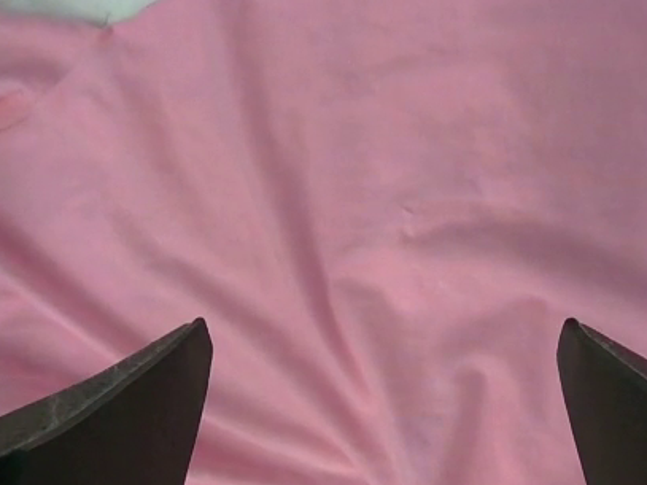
Does the pink cloth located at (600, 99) appear on the left or right relative to the tool tip?
Answer: right
After a 7 centimeters push forward along its pointing axis, is the end effector still shy of the pink cloth? Write 1 for yes and 0 for no.
Answer: 1
